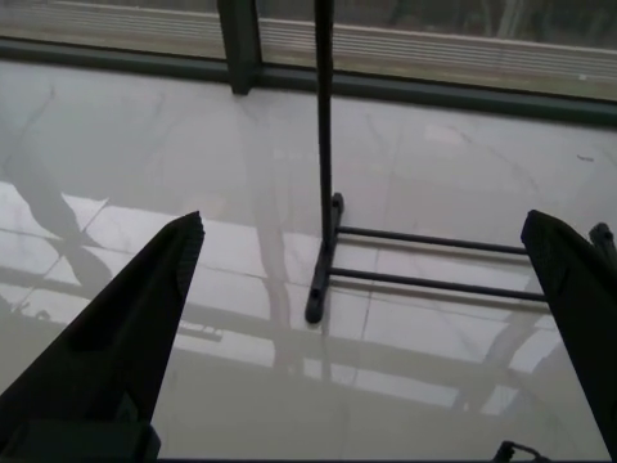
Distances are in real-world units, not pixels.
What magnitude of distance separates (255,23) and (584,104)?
1.215 metres

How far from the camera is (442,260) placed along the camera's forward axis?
1.054 metres

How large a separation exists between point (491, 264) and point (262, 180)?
68.6cm

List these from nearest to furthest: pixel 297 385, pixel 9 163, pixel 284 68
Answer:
pixel 297 385 → pixel 9 163 → pixel 284 68

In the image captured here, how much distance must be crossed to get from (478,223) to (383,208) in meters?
0.264

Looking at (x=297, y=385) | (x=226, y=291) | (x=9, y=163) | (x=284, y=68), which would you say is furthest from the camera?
(x=284, y=68)

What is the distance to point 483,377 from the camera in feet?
2.758

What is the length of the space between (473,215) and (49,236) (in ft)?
3.780

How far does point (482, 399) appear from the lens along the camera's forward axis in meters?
0.810

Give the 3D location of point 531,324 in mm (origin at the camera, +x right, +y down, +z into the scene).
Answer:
(505, 211, 920)

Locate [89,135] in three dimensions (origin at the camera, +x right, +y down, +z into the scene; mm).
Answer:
(-739, -324, 1444)

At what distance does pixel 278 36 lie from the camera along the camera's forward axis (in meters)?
1.586

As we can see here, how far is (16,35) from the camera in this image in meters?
1.839

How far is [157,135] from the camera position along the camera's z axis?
143.5cm

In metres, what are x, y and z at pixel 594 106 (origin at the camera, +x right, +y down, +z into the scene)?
(1.009, -0.442, 1.422)

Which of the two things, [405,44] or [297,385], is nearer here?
[297,385]

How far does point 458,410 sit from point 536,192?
2.433 feet

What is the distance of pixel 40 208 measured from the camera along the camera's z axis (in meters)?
1.200

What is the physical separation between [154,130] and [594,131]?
5.010 ft

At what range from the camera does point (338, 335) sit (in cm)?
91.2

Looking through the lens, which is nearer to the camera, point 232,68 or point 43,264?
point 43,264

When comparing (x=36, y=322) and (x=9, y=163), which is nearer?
(x=36, y=322)

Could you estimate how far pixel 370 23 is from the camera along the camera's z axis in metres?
1.472
